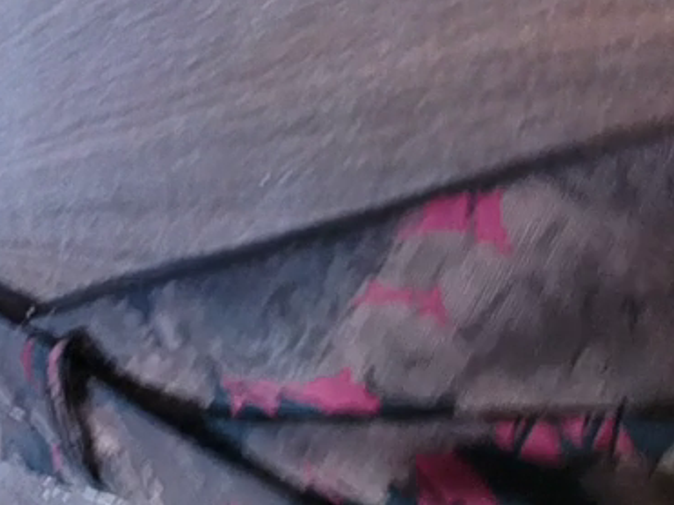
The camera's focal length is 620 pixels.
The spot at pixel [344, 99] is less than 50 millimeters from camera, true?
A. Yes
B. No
B. No
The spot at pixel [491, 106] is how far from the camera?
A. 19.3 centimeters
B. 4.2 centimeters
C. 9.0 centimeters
C. 9.0 centimeters
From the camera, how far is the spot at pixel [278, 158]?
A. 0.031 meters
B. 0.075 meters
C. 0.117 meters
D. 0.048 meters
C. 0.117 meters
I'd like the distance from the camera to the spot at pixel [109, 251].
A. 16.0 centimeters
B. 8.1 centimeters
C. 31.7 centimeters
A. 16.0 centimeters
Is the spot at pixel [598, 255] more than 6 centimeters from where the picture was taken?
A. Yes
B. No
A. Yes
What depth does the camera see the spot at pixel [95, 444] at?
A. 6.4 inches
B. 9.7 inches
A. 6.4 inches
